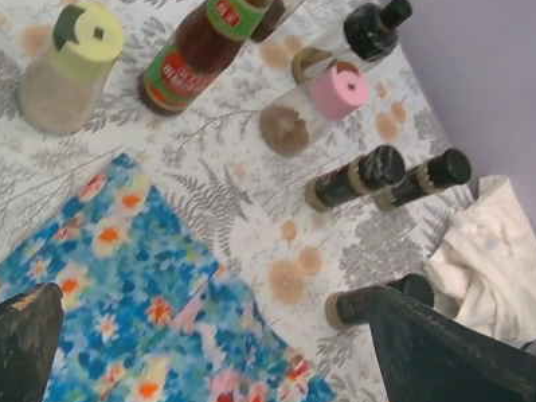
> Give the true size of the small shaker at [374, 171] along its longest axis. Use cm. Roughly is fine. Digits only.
11
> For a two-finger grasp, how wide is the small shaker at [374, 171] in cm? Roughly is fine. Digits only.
3
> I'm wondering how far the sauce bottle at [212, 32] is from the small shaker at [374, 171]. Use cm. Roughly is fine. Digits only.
20
